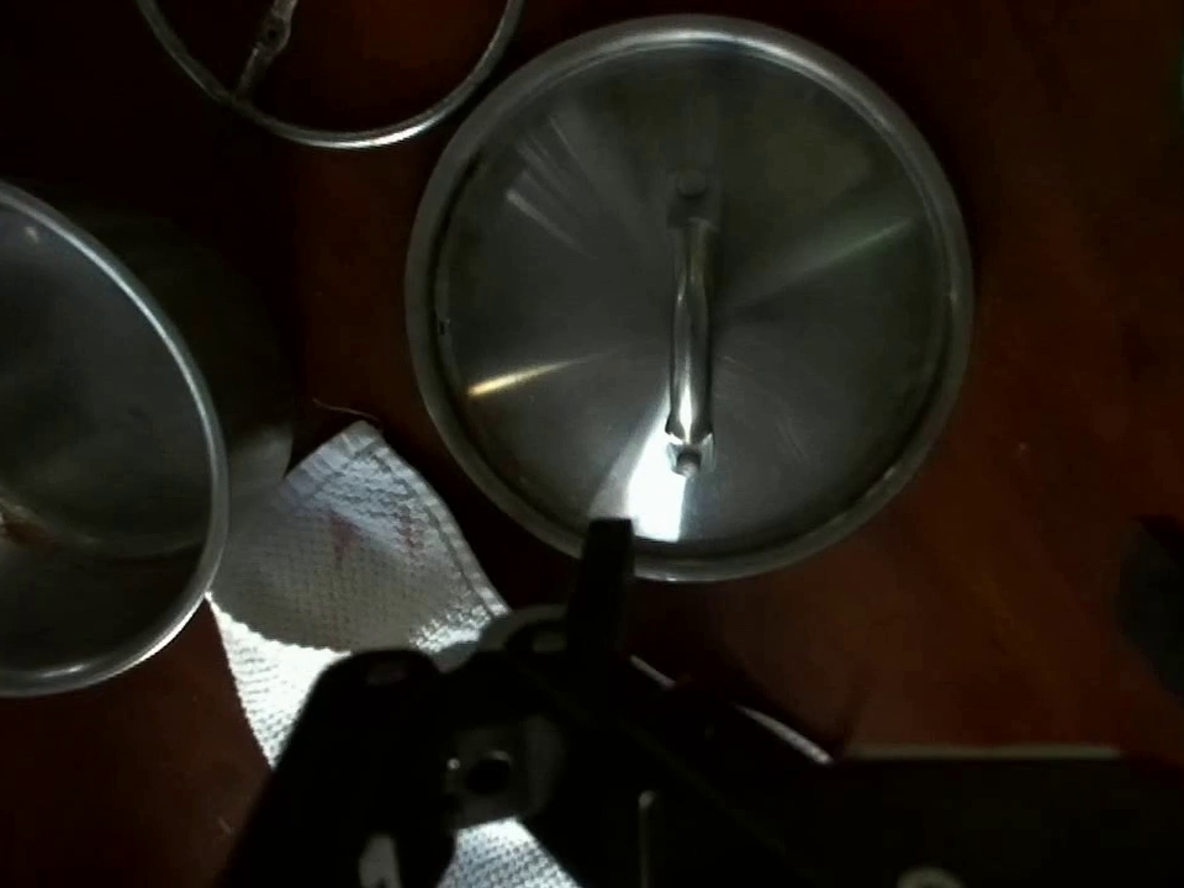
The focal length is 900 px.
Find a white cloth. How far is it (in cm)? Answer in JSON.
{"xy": [347, 555], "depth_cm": 34.4}
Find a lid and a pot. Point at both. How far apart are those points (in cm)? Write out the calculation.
Lid: at (817, 332), depth ≈ 31.6 cm
Pot: at (51, 344), depth ≈ 31.5 cm
Offset in the image plane ≈ 26.6 cm
Depth offset = 31.6 − 31.5 = 0.1 cm
Distance = √(offset in the image plane² + depth offset²) = √(26.6² + 0.1²) = 26.6 cm
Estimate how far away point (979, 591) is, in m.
0.353
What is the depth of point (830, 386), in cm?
32.1
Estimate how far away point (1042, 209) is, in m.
0.307
